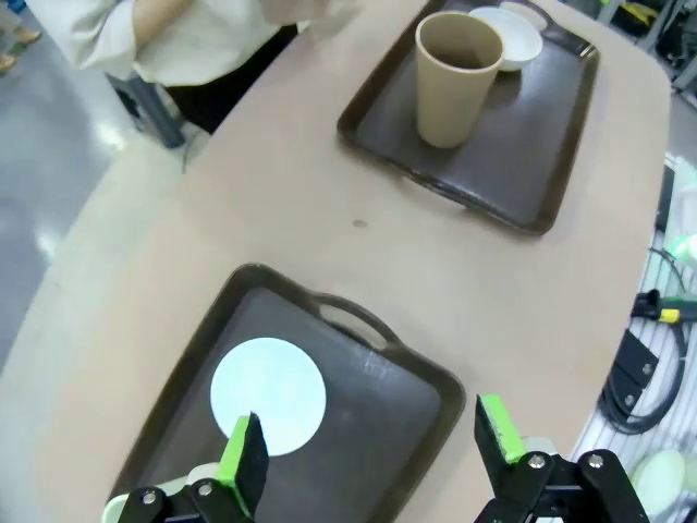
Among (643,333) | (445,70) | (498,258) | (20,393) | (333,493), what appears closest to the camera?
(445,70)

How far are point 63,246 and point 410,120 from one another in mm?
1630

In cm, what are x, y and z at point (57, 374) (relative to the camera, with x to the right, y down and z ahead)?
(-122.3, 44.3, 130.1)

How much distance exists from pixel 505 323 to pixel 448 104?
0.244m

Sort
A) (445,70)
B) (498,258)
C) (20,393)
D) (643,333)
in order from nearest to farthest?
(445,70), (498,258), (643,333), (20,393)

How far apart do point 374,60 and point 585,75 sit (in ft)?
1.086

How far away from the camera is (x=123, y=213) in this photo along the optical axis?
1428 millimetres

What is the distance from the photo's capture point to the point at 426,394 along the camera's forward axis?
1.315 ft

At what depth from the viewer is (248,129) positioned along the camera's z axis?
0.487 meters

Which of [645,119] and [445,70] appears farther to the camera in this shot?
[645,119]

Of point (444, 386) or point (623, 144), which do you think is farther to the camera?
point (623, 144)

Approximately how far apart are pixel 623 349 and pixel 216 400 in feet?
1.950

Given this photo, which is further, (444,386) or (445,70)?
(444,386)

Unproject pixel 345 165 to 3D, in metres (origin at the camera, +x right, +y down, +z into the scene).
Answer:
(-0.004, -0.125, 0.468)

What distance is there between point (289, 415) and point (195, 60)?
52.5 cm

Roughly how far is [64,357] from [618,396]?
1.805 meters

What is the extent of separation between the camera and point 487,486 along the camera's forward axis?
37.9cm

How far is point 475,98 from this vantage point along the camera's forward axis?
1.162 ft

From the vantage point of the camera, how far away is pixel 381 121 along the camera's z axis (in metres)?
0.479

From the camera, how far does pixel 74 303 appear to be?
1365mm

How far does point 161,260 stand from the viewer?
45.4 cm

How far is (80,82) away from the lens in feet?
5.288

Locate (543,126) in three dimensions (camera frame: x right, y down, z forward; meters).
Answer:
(0.263, -0.191, 0.467)
